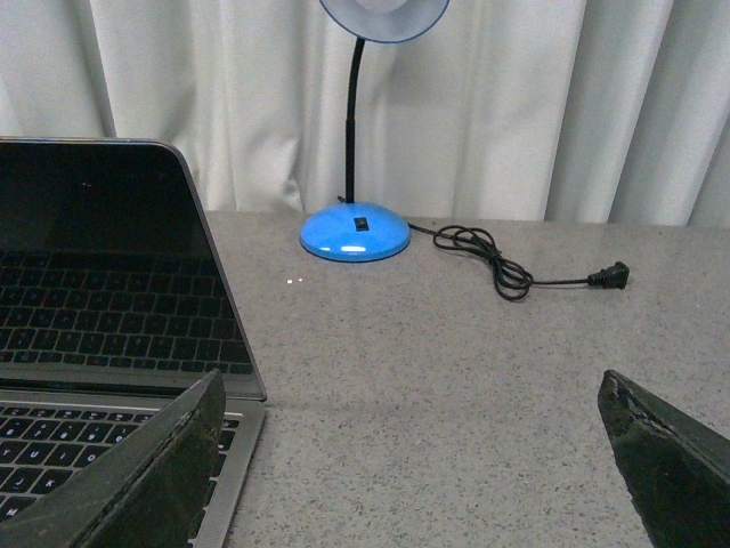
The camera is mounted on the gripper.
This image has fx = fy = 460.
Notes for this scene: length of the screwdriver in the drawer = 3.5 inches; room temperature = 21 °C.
Operator: Is the separation between the point at x=590, y=96 and the camera under 1.2 m? Return a boolean.
Robot: true
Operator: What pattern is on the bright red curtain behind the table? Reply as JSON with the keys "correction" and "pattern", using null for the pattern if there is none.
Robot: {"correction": "The curtain is white, not red.", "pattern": null}
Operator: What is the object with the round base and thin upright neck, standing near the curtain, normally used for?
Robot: Giving light
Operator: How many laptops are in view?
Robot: One laptop
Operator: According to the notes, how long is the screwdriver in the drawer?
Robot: The notes give the screwdriver's length as 3.5 inches.
